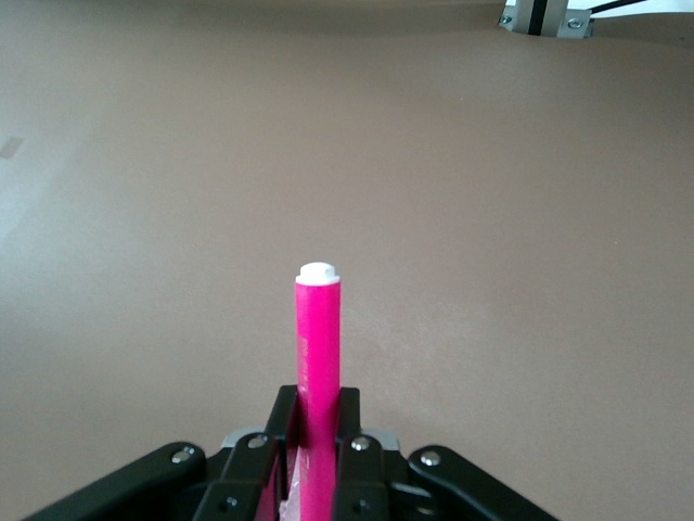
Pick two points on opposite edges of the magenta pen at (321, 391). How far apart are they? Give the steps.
Physical size ≈ 1.5 cm
Edge pixels: (297, 391), (339, 391)
Size in pixels = 339 - 297 = 42 px
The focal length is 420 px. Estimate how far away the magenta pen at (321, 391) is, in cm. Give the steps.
Distance from the camera = focal length · physical size / size in pixels = 420 · 1.5 / 42 = 15.0 cm
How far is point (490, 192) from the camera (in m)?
0.32
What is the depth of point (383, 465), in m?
0.11
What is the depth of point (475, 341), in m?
0.28
